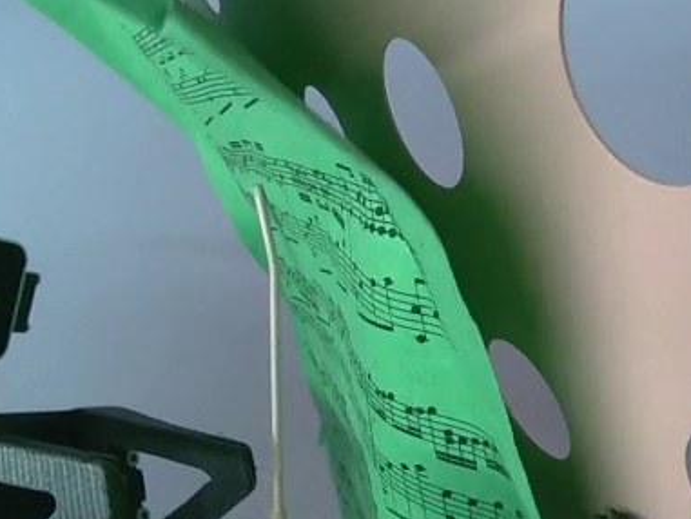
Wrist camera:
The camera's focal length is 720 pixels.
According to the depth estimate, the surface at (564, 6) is 7.4 centimetres from the camera.
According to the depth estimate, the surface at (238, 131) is 15.5 centimetres from the camera.
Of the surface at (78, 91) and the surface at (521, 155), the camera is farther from the surface at (78, 91).
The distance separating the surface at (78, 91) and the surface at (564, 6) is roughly 58.1 centimetres.
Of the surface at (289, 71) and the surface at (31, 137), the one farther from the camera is the surface at (31, 137).
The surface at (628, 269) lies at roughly 7.9 centimetres from the camera.
